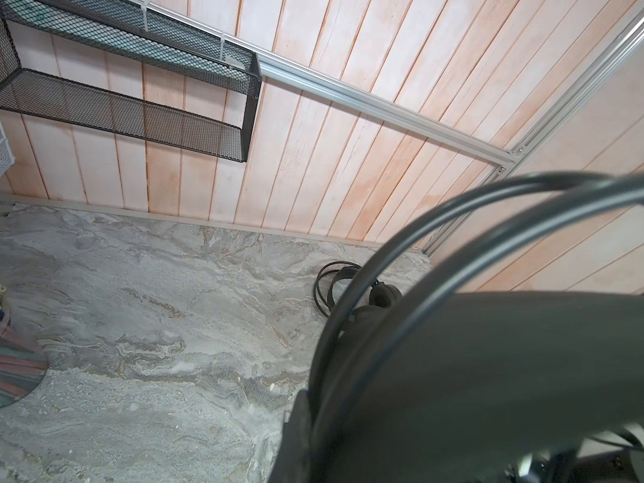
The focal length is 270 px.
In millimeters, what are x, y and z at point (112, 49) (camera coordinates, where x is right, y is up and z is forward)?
(-260, 224, 338)

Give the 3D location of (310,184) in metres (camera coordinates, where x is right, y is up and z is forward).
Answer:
(-0.031, 0.140, 0.727)

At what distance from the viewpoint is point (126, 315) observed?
47.6 centimetres

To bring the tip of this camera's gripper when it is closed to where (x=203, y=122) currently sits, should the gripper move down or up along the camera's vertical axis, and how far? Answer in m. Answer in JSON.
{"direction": "up", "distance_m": 0.252}

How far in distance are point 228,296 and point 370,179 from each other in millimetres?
470

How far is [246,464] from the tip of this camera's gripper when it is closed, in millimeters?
434

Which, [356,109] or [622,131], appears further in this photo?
[622,131]

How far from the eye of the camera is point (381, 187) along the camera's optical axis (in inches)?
31.21

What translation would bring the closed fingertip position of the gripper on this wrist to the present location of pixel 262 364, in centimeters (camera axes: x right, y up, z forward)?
(-11.3, -16.9, 42.3)

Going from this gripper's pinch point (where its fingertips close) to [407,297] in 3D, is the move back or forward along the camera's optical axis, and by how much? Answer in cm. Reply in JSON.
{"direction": "back", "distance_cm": 3.8}

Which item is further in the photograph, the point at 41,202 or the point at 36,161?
the point at 41,202

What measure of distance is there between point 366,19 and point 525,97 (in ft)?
1.505

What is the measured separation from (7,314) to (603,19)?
3.660ft

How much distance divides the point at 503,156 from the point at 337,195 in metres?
0.465

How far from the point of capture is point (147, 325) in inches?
18.90

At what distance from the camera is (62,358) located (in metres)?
0.403

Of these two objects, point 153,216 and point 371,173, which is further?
point 371,173

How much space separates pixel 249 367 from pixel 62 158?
53.7 centimetres

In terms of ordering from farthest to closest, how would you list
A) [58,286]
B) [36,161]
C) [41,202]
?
1. [41,202]
2. [36,161]
3. [58,286]

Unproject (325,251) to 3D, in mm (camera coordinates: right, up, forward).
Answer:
(10, -30, 788)

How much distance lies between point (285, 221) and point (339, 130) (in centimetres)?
27.9

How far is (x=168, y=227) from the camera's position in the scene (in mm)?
629

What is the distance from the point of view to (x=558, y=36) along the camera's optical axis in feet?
1.966

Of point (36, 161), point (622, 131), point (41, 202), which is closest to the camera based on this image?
point (36, 161)

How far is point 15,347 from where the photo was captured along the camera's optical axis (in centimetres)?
32.3

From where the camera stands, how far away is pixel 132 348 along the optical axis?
44.8 cm

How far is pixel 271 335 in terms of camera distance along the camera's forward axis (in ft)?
1.838
